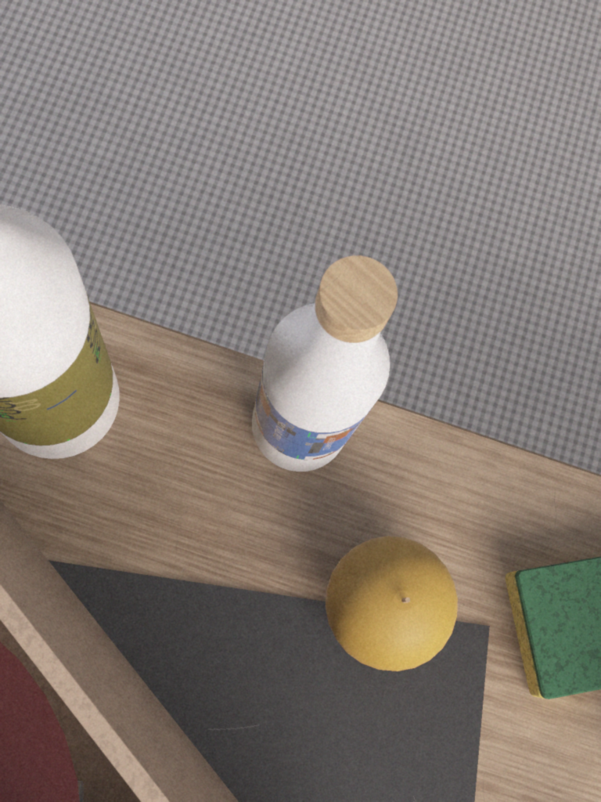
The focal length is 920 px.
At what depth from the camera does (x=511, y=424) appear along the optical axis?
1.254m

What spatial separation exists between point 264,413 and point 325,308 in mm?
148

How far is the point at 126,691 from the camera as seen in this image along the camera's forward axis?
0.425 metres

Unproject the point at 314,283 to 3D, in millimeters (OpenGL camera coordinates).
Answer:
(20, 161, -1275)

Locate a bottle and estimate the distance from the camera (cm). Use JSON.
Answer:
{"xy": [325, 366], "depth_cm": 40.0}

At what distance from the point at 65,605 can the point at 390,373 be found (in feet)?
2.782

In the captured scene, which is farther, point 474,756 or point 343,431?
point 474,756

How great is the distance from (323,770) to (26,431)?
0.830 ft

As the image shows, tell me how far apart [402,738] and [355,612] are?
0.323 feet

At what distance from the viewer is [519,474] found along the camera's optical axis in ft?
1.909

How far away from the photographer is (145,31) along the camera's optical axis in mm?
1344

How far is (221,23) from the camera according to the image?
1.360m

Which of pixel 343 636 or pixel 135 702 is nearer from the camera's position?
pixel 135 702

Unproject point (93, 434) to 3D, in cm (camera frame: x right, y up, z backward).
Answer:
(-12.1, -1.9, -53.9)

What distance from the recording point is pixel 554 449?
1.251 m

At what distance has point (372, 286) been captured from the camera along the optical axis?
354 mm

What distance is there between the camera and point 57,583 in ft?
1.626

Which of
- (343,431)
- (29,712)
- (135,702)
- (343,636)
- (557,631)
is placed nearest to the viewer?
(29,712)
